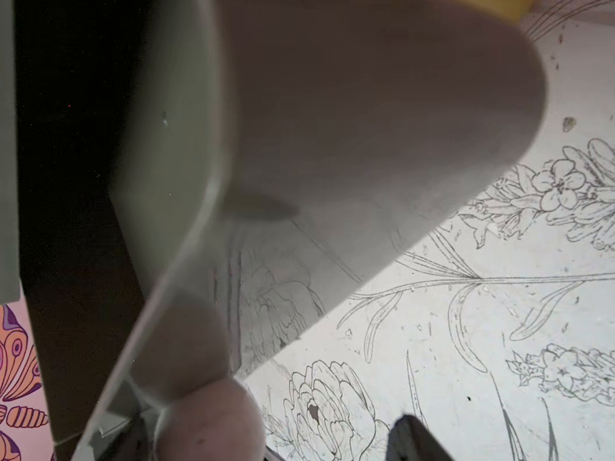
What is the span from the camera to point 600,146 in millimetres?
183

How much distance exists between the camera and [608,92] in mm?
178

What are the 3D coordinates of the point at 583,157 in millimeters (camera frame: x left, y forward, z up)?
(-123, 188, 31)

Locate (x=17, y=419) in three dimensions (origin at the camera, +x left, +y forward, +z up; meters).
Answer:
(0.486, 0.613, -0.293)

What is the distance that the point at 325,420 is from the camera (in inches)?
13.82

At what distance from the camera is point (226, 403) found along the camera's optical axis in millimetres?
93

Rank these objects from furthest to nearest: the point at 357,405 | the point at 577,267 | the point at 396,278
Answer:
1. the point at 357,405
2. the point at 396,278
3. the point at 577,267

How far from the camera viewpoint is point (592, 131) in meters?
0.184

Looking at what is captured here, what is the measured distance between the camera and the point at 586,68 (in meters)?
0.181

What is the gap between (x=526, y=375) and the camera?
0.727 ft

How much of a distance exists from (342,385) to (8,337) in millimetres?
585

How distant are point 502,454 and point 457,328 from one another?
0.069 metres

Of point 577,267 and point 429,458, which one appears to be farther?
point 577,267

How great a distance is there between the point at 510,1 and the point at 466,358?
0.178 metres

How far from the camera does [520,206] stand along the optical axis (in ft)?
0.689

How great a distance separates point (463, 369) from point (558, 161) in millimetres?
123

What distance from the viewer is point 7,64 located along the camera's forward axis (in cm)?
8.4

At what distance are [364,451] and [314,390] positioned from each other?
6.0 centimetres

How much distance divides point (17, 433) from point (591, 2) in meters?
0.852

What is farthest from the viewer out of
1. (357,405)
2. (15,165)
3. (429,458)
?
(357,405)

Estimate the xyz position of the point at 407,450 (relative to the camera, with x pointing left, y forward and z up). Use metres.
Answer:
(-0.022, 0.094, -0.047)
